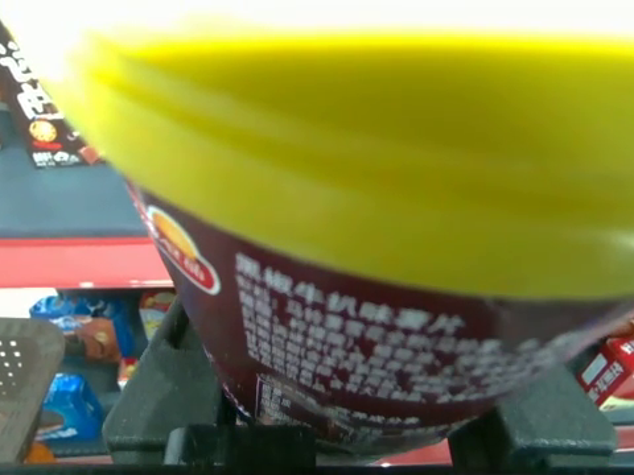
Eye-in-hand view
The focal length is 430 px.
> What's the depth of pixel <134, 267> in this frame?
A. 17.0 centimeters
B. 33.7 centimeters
B
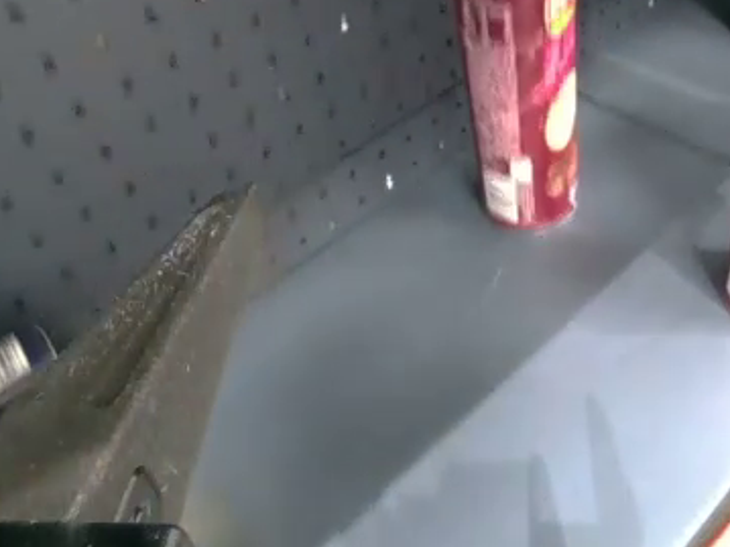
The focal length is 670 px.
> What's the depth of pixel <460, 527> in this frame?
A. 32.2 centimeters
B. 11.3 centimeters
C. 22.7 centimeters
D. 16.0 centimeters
A
